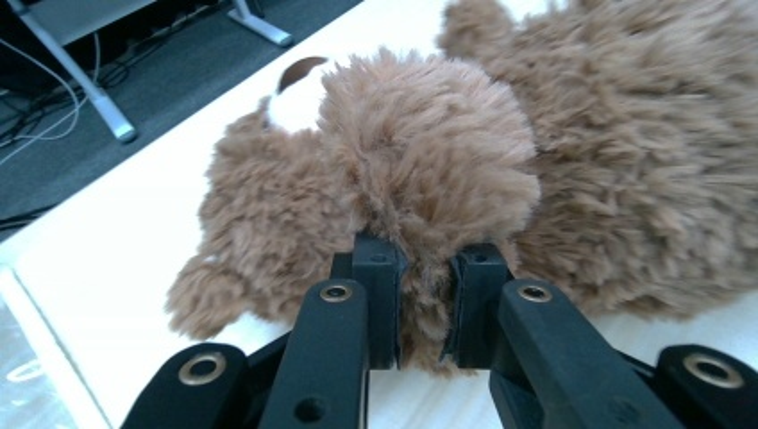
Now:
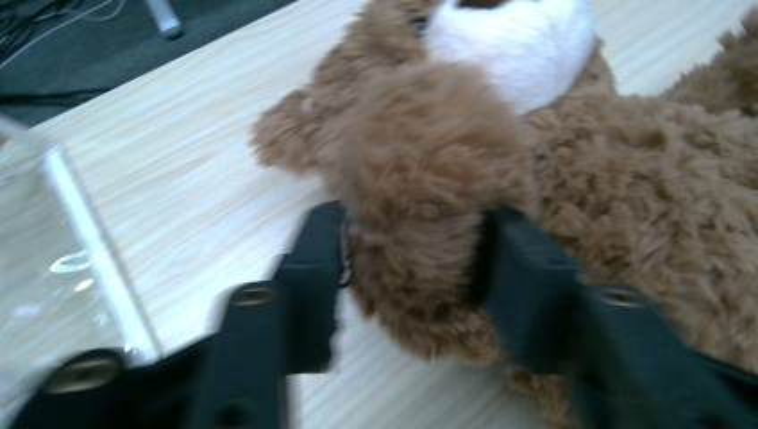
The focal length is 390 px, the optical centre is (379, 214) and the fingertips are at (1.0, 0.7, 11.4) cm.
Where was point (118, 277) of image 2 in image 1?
[74, 375]
